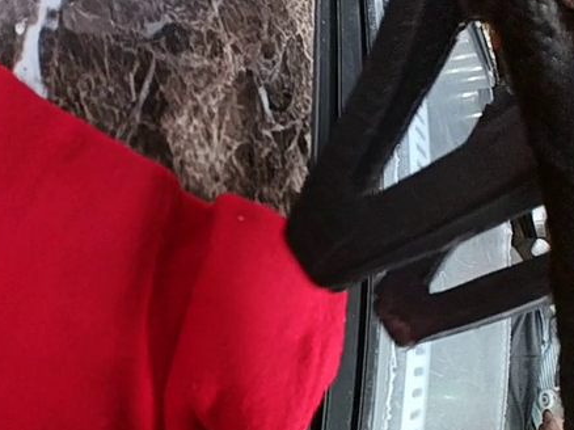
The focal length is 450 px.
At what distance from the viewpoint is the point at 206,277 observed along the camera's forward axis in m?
0.092

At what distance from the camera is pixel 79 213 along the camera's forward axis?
0.076m

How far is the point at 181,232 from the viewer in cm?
9.7

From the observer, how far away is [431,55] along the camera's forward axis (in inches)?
3.08

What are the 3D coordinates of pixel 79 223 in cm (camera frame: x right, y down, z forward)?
(-3.8, 0.1, 7.6)

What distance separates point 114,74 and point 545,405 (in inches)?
38.16

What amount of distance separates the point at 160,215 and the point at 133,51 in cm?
3.7

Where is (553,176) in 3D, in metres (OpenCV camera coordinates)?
(0.039, -0.006, 0.058)

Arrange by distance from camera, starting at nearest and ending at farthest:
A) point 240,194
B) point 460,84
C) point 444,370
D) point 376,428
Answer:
point 240,194 → point 376,428 → point 444,370 → point 460,84

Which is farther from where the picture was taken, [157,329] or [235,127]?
[235,127]

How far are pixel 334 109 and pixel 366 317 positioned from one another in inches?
3.26

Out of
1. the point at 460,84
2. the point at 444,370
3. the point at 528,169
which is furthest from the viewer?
the point at 460,84

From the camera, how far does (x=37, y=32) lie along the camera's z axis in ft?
0.236

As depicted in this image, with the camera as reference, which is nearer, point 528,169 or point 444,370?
point 528,169

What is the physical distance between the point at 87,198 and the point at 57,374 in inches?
1.28

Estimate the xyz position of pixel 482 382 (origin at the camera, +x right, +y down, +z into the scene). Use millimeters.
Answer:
(182, 150, 368)

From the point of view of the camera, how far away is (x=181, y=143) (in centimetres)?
10.2

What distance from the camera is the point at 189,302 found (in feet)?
0.303

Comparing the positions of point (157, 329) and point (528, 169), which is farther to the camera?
point (157, 329)

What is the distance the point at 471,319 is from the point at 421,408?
154mm

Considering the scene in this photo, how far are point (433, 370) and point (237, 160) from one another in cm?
18.1

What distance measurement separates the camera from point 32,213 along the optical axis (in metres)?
0.067

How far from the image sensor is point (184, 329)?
9.0cm
